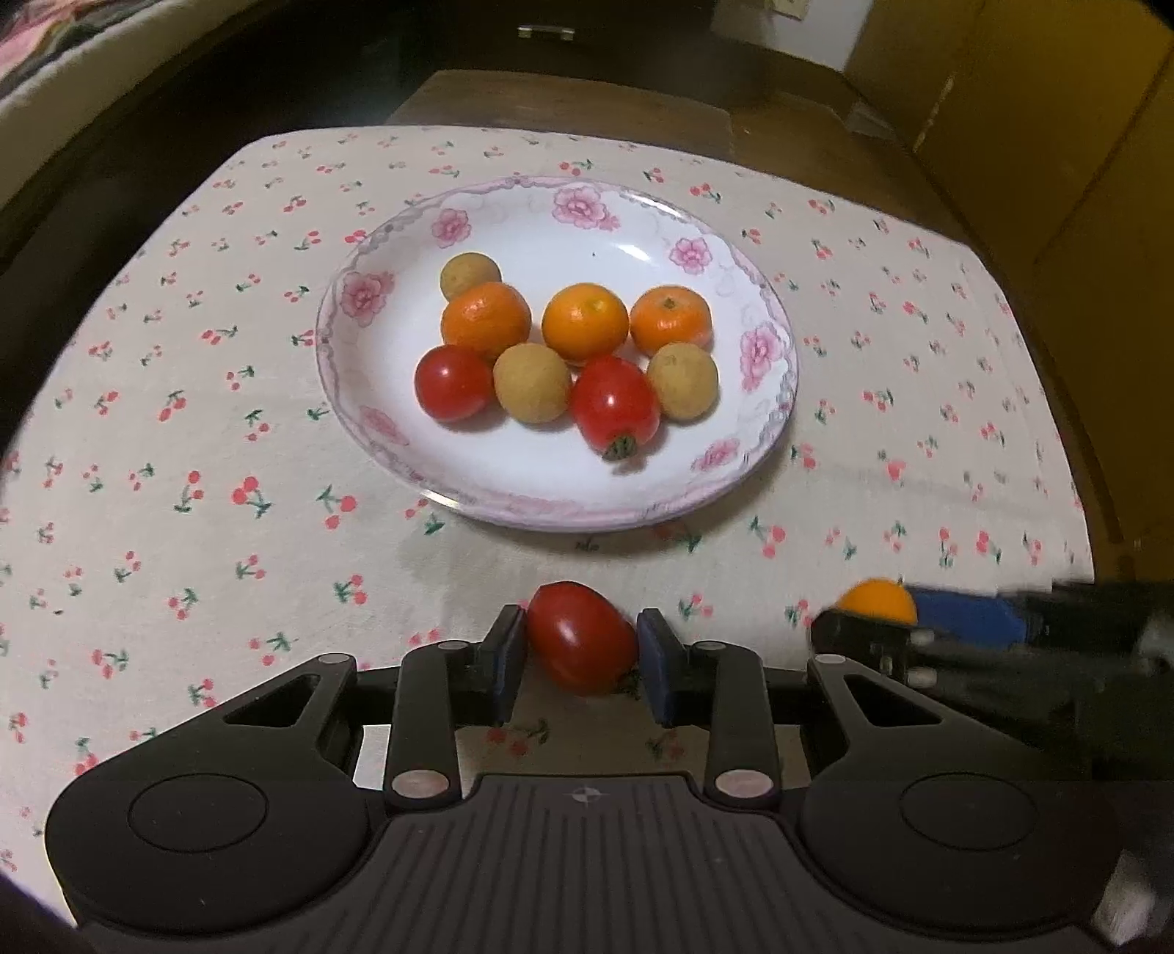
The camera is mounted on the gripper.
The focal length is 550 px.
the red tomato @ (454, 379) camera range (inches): 7
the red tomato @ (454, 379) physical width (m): 0.03
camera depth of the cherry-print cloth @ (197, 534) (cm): 17
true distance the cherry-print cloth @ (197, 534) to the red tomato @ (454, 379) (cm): 12
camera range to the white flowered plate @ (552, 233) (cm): 25
